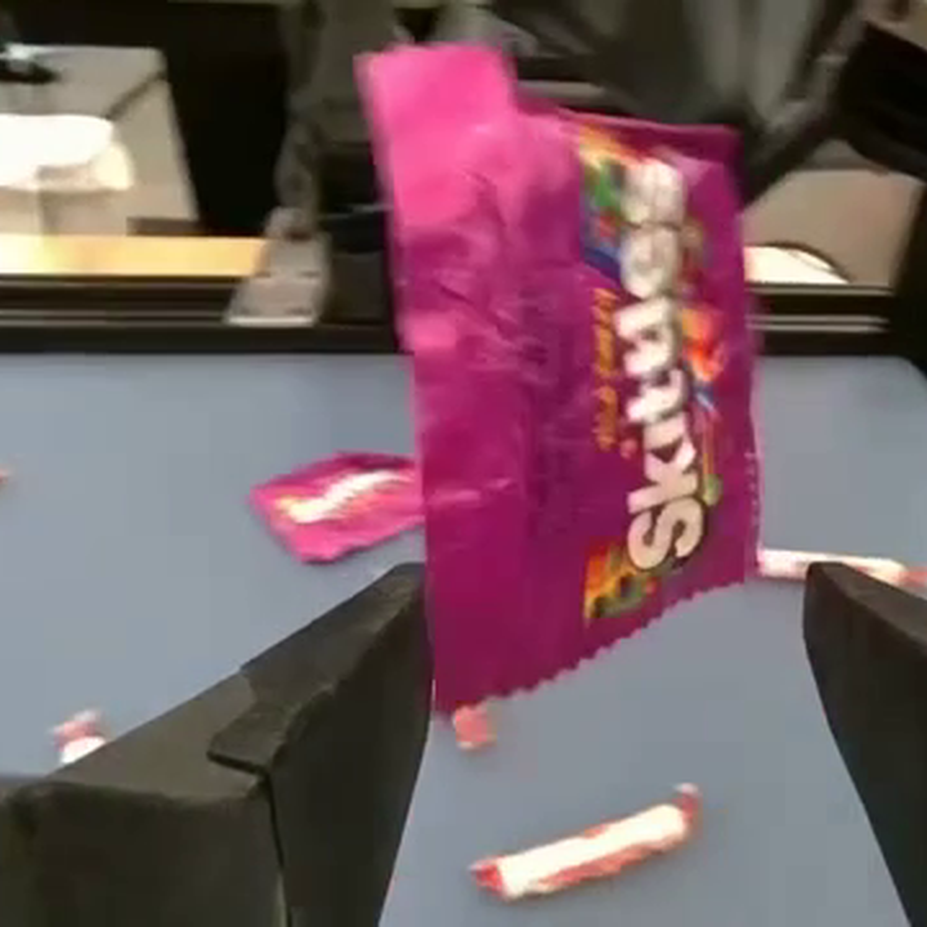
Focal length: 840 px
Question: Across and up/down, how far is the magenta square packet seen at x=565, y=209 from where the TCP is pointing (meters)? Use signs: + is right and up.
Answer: [-0.008, +0.051]

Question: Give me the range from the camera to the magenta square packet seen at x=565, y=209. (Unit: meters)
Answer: 0.094

